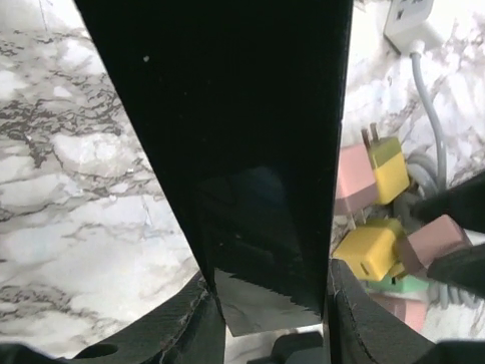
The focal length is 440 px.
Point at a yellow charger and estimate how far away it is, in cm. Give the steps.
Location: (366, 251)
Edge pixels: (357, 227), (389, 272)
Span in the image = √((389 − 357)² + (272 − 227)²) = 55 px
Actual span ≈ 4.1 cm
Depth = focal length × actual span ÷ span in the image = 440 × 4.1 ÷ 55 = 32.8 cm
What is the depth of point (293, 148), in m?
0.068
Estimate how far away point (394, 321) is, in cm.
9.2
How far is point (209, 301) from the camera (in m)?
0.105
